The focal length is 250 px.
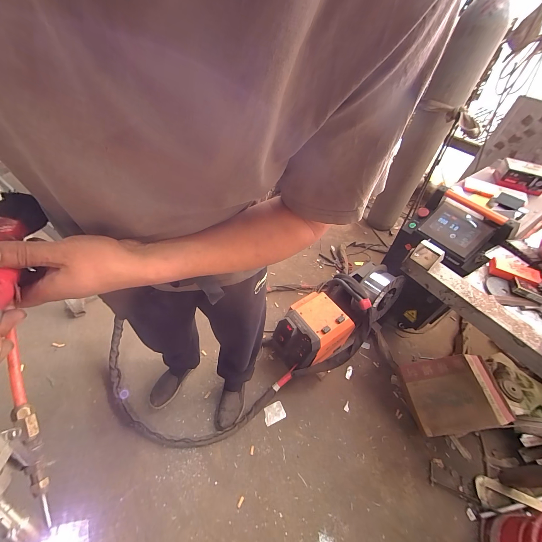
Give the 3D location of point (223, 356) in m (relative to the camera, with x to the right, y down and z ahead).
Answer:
(-0.178, 0.320, 0.921)

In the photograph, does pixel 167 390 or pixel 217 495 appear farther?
pixel 167 390

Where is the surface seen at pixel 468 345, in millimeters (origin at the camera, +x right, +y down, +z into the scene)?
(1124, 424, 1405)

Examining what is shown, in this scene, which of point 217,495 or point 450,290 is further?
point 217,495

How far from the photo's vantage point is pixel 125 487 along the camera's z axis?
0.941m

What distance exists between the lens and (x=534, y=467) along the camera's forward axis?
1.062 meters

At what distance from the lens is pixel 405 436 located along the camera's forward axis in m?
1.132

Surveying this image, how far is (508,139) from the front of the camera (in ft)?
5.282

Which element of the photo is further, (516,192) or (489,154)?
(489,154)

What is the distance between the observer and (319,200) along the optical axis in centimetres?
28.0

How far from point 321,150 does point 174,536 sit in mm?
1254

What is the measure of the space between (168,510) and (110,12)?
4.246 ft

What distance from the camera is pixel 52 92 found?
17.2cm

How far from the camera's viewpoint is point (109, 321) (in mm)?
1402

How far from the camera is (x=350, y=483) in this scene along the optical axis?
0.995 meters

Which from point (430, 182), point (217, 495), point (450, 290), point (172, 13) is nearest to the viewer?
point (172, 13)

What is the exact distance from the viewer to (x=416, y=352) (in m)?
1.356

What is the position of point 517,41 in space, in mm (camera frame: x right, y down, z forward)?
(1443, -1348, 1447)

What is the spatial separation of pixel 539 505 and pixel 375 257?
1.374 meters

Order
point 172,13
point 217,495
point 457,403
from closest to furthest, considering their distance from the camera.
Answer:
point 172,13 < point 217,495 < point 457,403

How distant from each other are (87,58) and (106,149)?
6.1 cm

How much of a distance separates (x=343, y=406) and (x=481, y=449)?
668 millimetres

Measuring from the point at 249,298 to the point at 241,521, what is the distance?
920 millimetres
